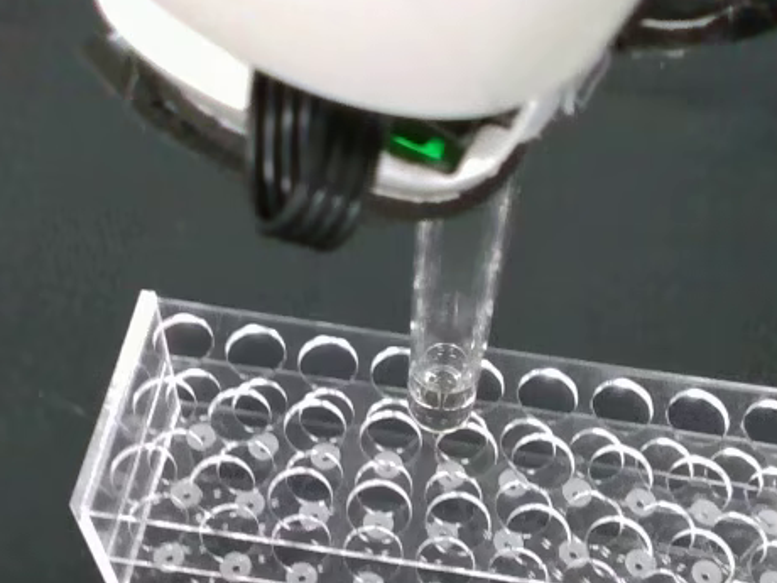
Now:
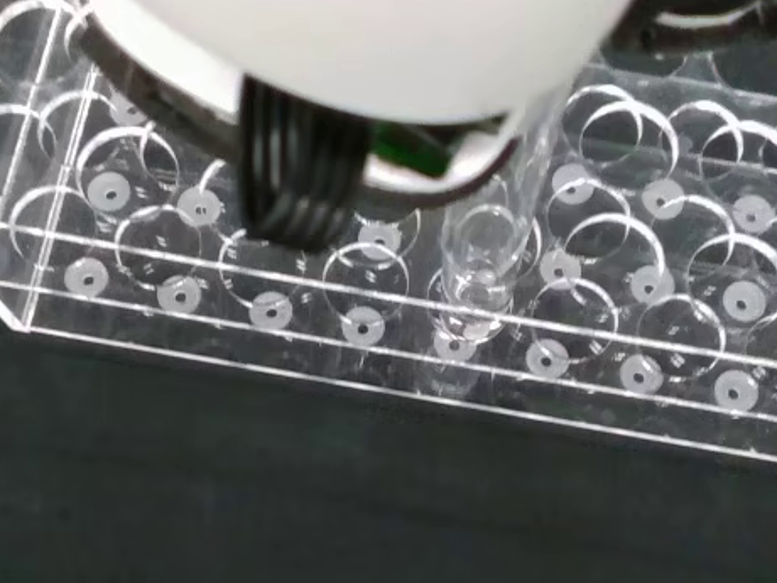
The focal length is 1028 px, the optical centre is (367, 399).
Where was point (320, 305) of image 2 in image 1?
[340, 567]
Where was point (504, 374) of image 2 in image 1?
out of view
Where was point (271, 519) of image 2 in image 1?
out of view
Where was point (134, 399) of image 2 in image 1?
out of view
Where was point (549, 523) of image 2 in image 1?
out of view
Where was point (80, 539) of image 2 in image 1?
out of view
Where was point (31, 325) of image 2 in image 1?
out of view
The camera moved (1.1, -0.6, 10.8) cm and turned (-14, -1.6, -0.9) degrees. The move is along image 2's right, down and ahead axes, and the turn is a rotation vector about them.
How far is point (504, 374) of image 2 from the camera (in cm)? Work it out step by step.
Same point in image 1: out of view, so can't triangulate
Depth ≈ 26.3 cm
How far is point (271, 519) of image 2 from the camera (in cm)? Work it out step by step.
Same point in image 1: out of view, so can't triangulate
Depth ≈ 25.2 cm
